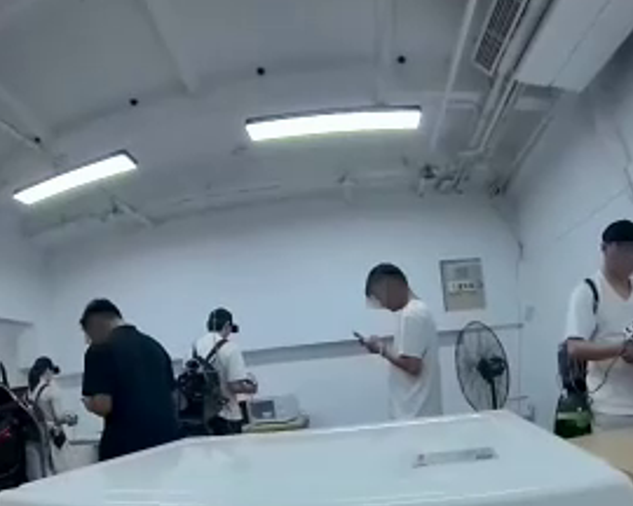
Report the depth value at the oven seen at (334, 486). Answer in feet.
0.5ft
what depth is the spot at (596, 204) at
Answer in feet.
7.5ft
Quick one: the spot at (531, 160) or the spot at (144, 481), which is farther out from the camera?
The spot at (531, 160)
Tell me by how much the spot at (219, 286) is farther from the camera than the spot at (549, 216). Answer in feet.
3.4ft
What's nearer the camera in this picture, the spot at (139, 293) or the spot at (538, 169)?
The spot at (538, 169)
